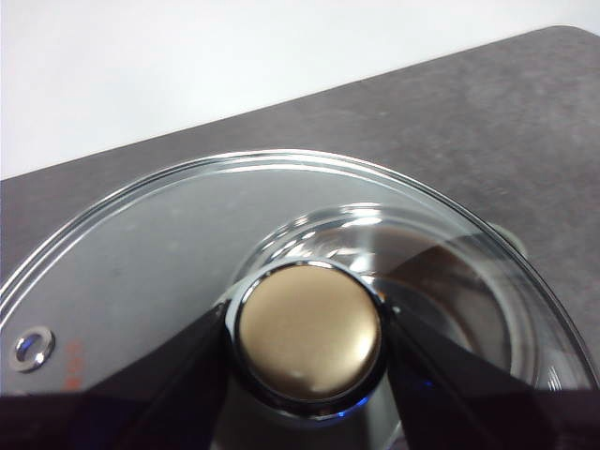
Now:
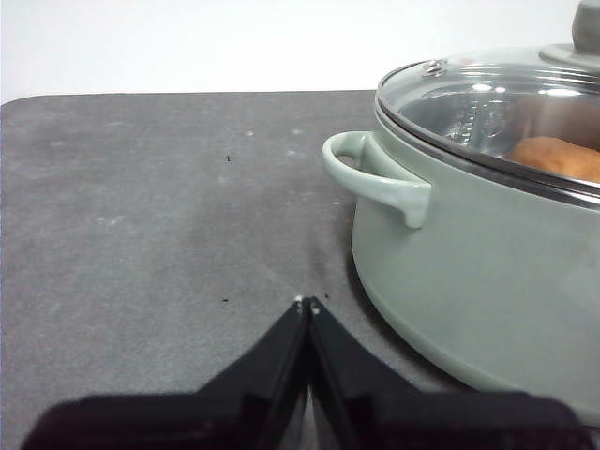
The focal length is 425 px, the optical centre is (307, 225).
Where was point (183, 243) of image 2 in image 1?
hidden
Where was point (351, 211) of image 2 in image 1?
hidden
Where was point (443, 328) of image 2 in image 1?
out of view
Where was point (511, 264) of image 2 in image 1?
out of view
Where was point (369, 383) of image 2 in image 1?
on the gripper
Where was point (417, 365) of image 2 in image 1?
out of view
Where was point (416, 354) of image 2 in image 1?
out of view
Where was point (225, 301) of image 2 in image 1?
out of view
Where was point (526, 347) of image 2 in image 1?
out of view
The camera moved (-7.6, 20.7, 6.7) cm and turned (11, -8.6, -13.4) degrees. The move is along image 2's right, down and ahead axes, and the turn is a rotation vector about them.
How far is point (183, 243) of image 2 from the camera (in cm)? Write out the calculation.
Same point in image 1: hidden, so can't triangulate
Estimated depth ≈ 35.8 cm
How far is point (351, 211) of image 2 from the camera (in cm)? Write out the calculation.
Same point in image 1: hidden, so can't triangulate
Estimated depth ≈ 40.7 cm
